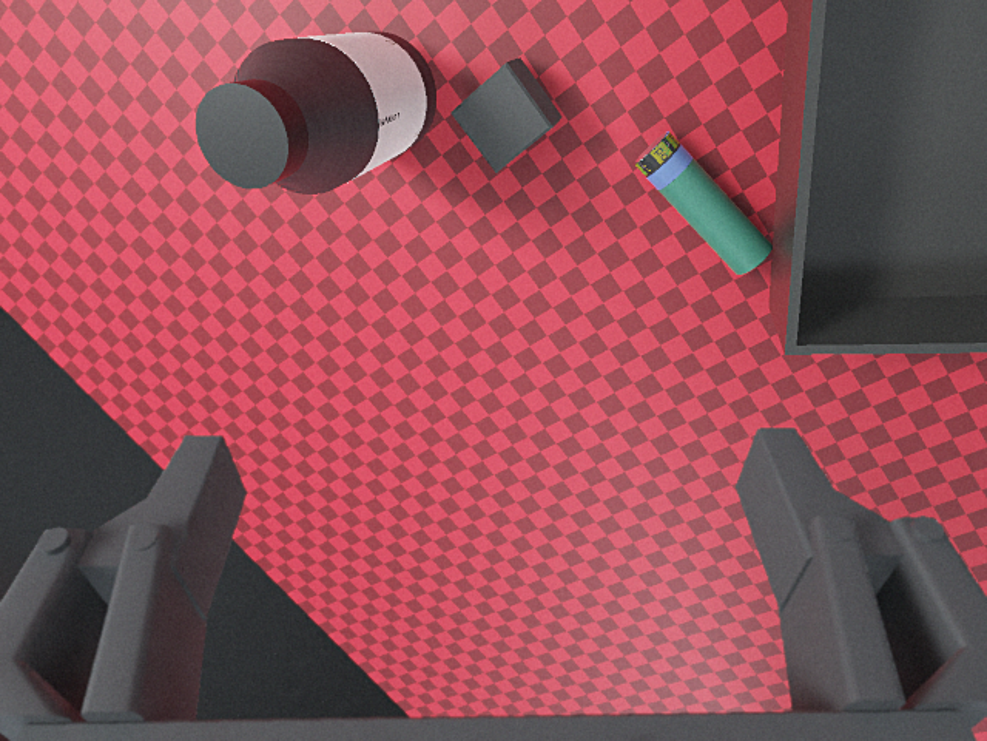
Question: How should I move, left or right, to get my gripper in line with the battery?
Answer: Right.

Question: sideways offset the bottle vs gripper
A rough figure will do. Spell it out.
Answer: Left: five centimetres.

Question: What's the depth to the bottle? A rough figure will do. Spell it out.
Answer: Twenty-one centimetres.

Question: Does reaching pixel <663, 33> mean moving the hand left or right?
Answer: Right.

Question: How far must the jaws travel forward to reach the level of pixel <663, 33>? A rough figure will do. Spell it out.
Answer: Nineteen centimetres.

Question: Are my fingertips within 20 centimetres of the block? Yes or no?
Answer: Yes.

